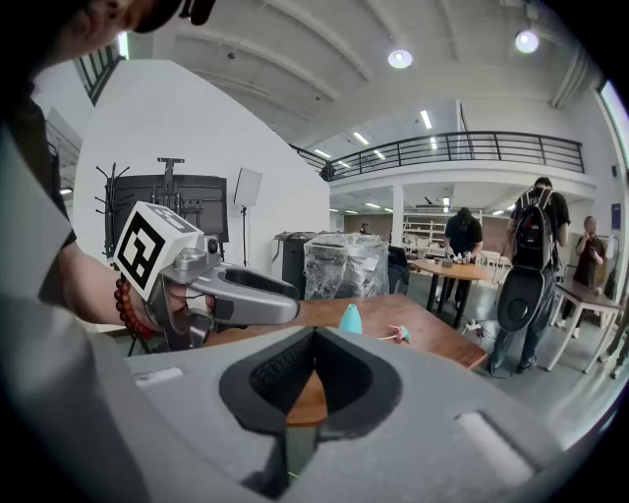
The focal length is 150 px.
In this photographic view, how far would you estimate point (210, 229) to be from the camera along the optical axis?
123.7 centimetres

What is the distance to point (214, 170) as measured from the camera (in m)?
1.255

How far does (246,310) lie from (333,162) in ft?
17.563

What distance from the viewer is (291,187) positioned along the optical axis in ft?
6.941

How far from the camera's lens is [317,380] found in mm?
323

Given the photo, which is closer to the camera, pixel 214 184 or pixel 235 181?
pixel 214 184

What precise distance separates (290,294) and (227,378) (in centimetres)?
13.8

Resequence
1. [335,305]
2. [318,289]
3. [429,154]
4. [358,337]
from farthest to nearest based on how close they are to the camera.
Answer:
[429,154], [318,289], [335,305], [358,337]

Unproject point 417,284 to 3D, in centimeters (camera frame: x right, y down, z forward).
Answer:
(217.0, 69.8, 281.7)

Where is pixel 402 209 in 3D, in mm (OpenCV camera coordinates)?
(2202, -1082, 3429)

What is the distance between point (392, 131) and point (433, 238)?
304.1cm

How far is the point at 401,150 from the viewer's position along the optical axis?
322.0 cm

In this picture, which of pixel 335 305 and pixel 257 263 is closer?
pixel 335 305

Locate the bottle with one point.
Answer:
(350,319)

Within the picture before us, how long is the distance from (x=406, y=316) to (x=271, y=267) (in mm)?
1618

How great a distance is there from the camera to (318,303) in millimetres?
744

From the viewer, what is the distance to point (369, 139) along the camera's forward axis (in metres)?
3.557

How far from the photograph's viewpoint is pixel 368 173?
12.324 feet
